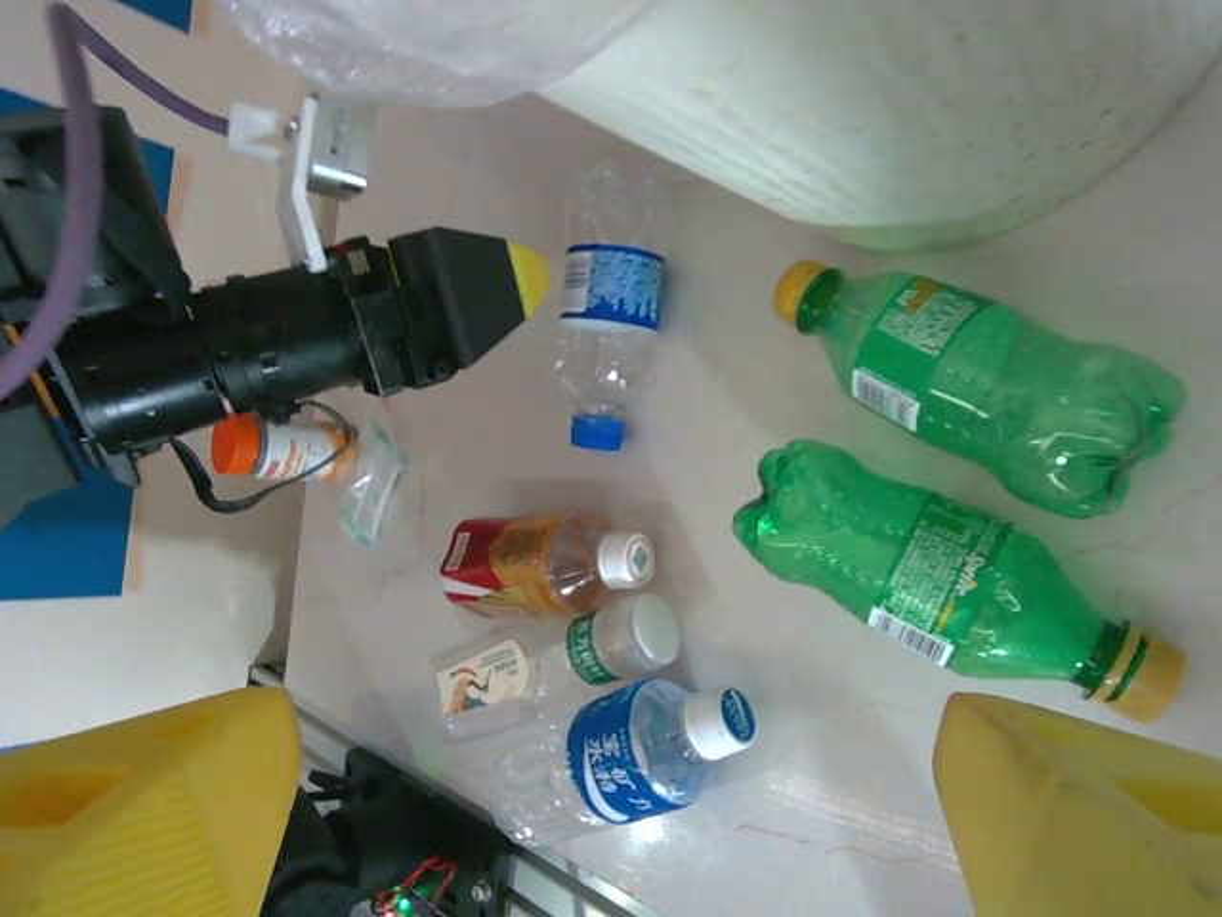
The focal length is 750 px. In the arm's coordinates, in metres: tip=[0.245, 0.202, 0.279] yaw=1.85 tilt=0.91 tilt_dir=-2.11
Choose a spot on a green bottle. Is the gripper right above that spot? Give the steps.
Green bottle: at (944, 577)
Going straight down, the gripper lands at: (1040, 627)
Gap right in the picture ≈ -0.026 m
Gap up in the picture ≈ 0.017 m
Picture right, in the arm's axes = (cos(yaw), sin(yaw)) = (cos(1.85), sin(1.85)) = (-0.276, 0.961)
Picture up, in the arm's axes = (-sin(yaw), cos(yaw)) = (-0.961, -0.276)
Move = gap right × picture right + gap up × picture up = -0.026 × (-0.276, 0.961) + 0.017 × (-0.961, -0.276) = (-0.009, -0.030) m
Goal = tip + move = (0.245, 0.202) + (-0.009, -0.030) = (0.236, 0.172) m
Distance to move = √((-0.009)² + (-0.030)²) = 0.031 m
Lined up (within 0.02 m)? 0.031 ≥ 0.02, so no
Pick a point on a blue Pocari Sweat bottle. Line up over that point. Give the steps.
Blue Pocari Sweat bottle: at (621, 763)
Going straight down, the gripper lands at: (1040, 627)
Gap right in the picture ≈ -0.176 m
Gap up in the picture ≈ -0.070 m
Picture right, in the arm's axes = (cos(yaw), sin(yaw)) = (cos(1.85), sin(1.85)) = (-0.276, 0.961)
Picture up, in the arm's axes = (-sin(yaw), cos(yaw)) = (-0.961, -0.276)
Move = gap right × picture right + gap up × picture up = -0.176 × (-0.276, 0.961) + (-0.070) × (-0.961, -0.276) = (0.116, -0.150) m
Goal = tip + move = (0.245, 0.202) + (0.116, -0.150) = (0.361, 0.052) m
Distance to move = √(0.116² + (-0.150)²) = 0.190 m
Lined up before moving (within 0.02 m)? 0.190 ≥ 0.02, so no
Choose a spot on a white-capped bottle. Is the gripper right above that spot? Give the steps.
White-capped bottle: at (499, 679)
Going straight down, the gripper lands at: (1040, 627)
Gap right in the picture ≈ -0.270 m
Gap up in the picture ≈ -0.041 m
Picture right, in the arm's axes = (cos(yaw), sin(yaw)) = (cos(1.85), sin(1.85)) = (-0.276, 0.961)
Picture up, in the arm's axes = (-sin(yaw), cos(yaw)) = (-0.961, -0.276)
Move = gap right × picture right + gap up × picture up = -0.270 × (-0.276, 0.961) + (-0.041) × (-0.961, -0.276) = (0.114, -0.248) m
Goal = tip + move = (0.245, 0.202) + (0.114, -0.248) = (0.359, -0.046) m
Distance to move = √(0.114² + (-0.248)²) = 0.273 m
Lined up (within 0.02 m)? 0.273 ≥ 0.02, so no
